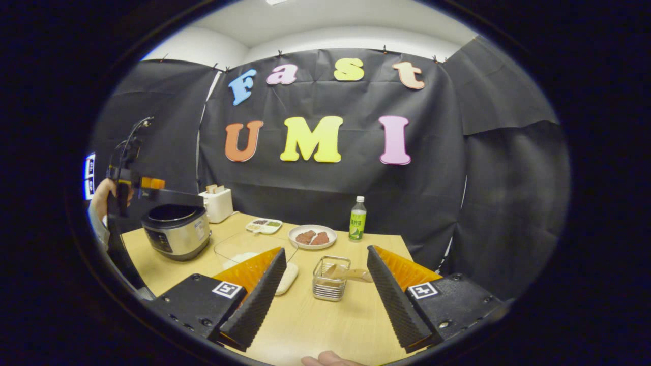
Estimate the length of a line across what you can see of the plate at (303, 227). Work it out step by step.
Physical span ≈ 19.8 cm
Opposite edges: (287, 234), (336, 239)
Apparent span = sqrt((336 - 287)^2 + (239 - 234)^2) = 49 px
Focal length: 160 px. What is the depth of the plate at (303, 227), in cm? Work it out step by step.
Distance from the camera = focal length * physical span / apparent span = 160 * 19.8 / 49 = 64.7 cm
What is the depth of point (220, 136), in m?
0.923
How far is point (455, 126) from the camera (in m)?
0.673
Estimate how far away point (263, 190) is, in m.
0.923
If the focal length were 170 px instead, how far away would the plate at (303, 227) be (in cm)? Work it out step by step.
Distance from the camera = focal length * physical span / apparent span = 170 * 19.8 / 49 = 68.7 cm
